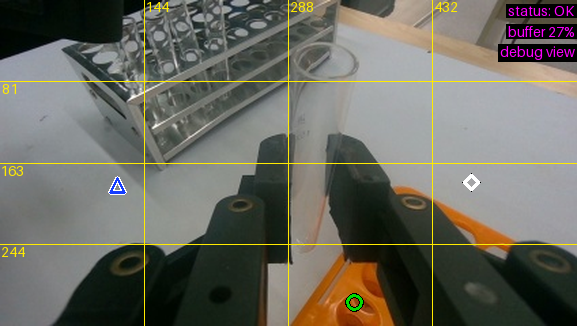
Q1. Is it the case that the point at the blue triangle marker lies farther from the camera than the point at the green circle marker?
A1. Yes

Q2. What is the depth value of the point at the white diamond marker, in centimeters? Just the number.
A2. 23.9

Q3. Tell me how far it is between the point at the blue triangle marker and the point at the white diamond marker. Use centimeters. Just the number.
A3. 28.6

